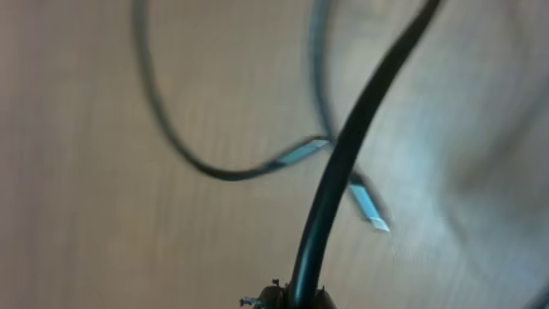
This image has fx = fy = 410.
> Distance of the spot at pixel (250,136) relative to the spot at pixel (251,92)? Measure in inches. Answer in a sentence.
A string stretched from the spot at pixel (251,92) to the spot at pixel (250,136) would measure 1.1 inches.
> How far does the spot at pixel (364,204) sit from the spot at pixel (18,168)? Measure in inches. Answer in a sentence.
Measured point to point, the spot at pixel (18,168) and the spot at pixel (364,204) are 12.7 inches apart.
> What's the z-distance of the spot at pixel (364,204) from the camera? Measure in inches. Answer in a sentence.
The camera is separated from the spot at pixel (364,204) by 8.7 inches.
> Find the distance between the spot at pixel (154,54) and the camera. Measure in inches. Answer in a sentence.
From the lens, the spot at pixel (154,54) is about 11.2 inches away.
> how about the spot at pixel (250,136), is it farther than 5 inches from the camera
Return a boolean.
True
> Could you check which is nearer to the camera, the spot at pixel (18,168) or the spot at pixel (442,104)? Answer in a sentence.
Of the spot at pixel (18,168) and the spot at pixel (442,104), the lower depth value goes to the spot at pixel (442,104).
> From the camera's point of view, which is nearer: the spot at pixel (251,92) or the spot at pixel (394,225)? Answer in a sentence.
Comparing how far the spot at pixel (251,92) and the spot at pixel (394,225) are from the camera, the nearer is the spot at pixel (394,225).
